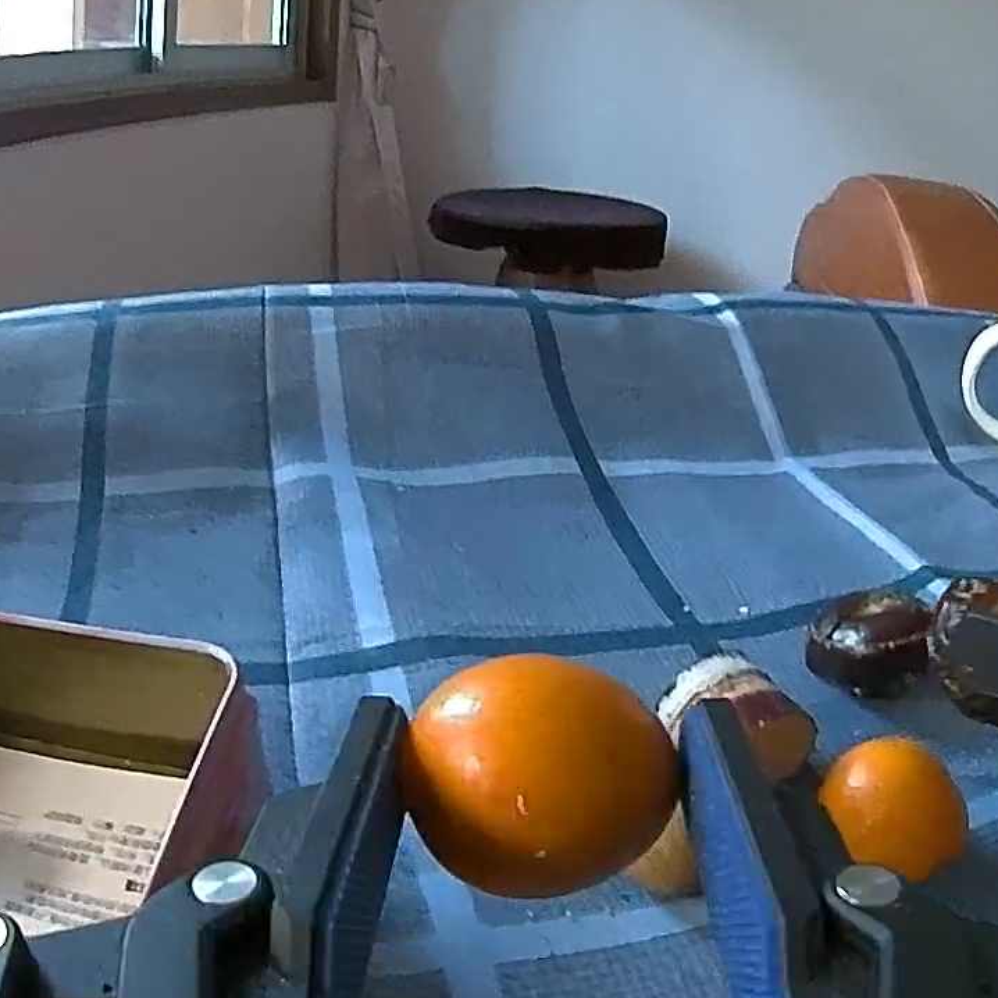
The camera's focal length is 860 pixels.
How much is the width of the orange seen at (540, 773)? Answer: About 3.5 centimetres.
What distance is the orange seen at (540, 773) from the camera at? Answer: About 10.3 centimetres.
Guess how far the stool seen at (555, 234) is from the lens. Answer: About 203.2 centimetres.
